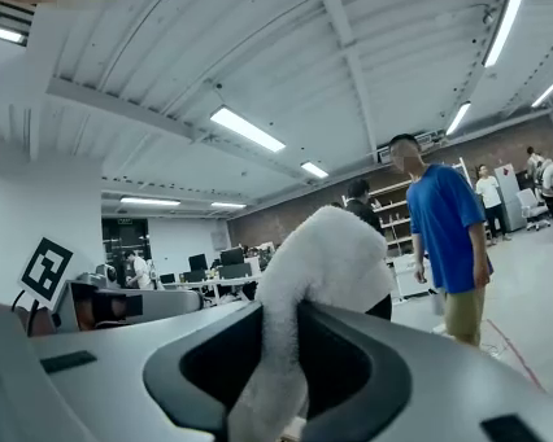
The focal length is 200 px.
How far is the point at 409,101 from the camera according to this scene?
93.14 inches

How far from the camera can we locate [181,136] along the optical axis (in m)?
2.08

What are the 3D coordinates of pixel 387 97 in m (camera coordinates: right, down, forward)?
(1.601, -1.765, 2.262)

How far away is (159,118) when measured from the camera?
1797 millimetres

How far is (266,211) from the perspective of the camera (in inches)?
206.11

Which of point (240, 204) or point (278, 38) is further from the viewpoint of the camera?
point (240, 204)

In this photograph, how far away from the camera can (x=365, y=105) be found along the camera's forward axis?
2.15m

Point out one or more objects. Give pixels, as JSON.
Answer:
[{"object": "cloth", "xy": [304, 292]}]

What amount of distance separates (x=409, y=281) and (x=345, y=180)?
2881mm

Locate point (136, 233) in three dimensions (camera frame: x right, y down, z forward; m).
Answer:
(-3.622, 0.383, 4.510)

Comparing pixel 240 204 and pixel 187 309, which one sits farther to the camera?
pixel 240 204

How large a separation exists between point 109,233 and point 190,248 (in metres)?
2.10

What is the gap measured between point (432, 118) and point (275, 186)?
12.362ft

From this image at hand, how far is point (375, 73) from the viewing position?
70.35 inches

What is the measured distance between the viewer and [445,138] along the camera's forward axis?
10.871 ft

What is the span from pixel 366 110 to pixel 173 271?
5.45 m

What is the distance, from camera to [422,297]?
83.40 inches

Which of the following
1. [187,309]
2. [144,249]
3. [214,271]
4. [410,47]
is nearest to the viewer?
[187,309]
